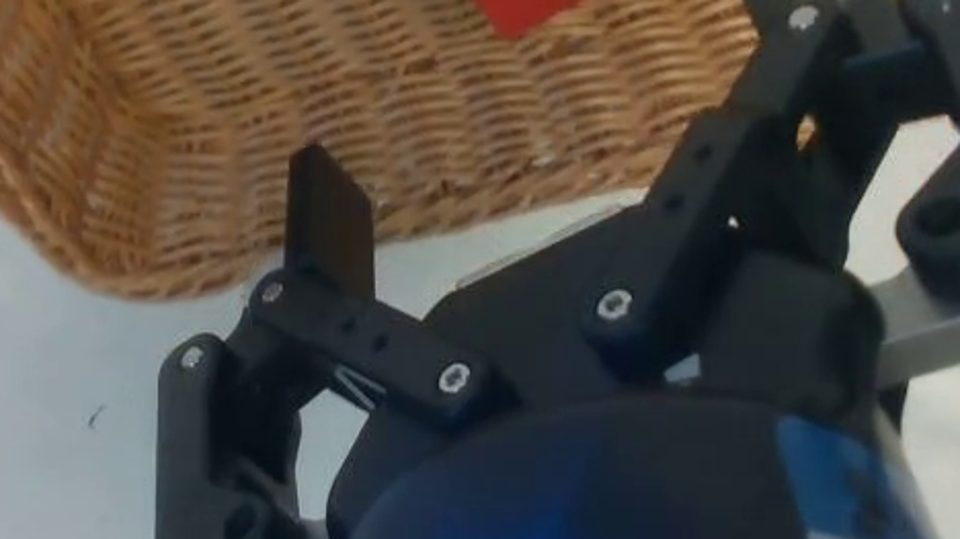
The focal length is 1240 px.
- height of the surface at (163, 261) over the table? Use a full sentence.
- Relative to the table, the height of the surface at (163, 261) is 51 mm.
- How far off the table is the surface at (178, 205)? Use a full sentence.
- Relative to the table, the height of the surface at (178, 205) is 32 mm.
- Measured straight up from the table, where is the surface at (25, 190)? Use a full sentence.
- Relative to the table, the height of the surface at (25, 190) is 60 mm.
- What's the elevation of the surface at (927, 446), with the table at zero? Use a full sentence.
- Measured up from the table, the surface at (927, 446) is at 0 mm.
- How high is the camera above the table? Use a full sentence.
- The lens's height over the table is 348 mm.
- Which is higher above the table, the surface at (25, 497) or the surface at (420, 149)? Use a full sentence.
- The one that's higher is the surface at (420, 149).
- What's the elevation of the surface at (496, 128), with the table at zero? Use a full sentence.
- Relative to the table, the height of the surface at (496, 128) is 33 mm.
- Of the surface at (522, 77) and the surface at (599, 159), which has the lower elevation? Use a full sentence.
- The one that's lower is the surface at (522, 77).
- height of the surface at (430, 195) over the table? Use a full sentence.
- Relative to the table, the height of the surface at (430, 195) is 50 mm.
